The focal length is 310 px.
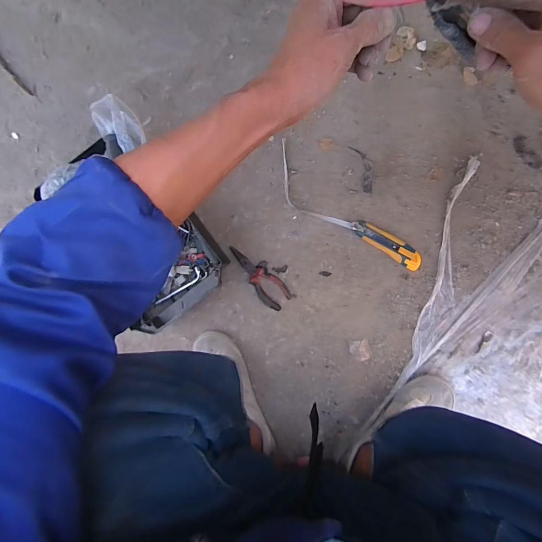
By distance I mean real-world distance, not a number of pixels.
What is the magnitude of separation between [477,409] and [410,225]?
1.282 ft

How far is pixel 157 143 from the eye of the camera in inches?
9.69

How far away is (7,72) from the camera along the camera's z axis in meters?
0.70

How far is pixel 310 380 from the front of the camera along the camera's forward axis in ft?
2.13

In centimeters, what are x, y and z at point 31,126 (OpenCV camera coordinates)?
(-51.6, -31.8, 69.4)

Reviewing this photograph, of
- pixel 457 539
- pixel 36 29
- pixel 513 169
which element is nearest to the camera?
pixel 457 539

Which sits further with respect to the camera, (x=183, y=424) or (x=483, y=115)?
(x=483, y=115)

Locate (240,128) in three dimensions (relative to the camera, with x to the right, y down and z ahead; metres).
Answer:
(-0.025, -0.123, 0.260)

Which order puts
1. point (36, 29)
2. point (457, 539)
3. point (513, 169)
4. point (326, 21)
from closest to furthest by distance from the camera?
point (326, 21), point (457, 539), point (513, 169), point (36, 29)

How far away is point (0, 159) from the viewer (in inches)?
27.56

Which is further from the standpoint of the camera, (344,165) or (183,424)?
(344,165)

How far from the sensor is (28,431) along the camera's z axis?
0.610ft

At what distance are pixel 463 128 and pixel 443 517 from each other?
661 mm

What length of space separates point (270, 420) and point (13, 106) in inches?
34.19

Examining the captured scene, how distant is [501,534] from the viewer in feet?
0.80

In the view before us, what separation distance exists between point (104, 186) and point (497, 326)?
28.59 inches

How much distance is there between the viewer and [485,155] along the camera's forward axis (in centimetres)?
60.2

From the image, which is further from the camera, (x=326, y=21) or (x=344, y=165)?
(x=344, y=165)

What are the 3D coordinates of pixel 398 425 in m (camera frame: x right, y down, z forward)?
(0.200, 0.237, 0.491)

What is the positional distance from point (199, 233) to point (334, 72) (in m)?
0.45

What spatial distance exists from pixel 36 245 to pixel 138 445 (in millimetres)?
161

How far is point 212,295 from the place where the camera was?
66.1 cm

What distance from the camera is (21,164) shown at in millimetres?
696
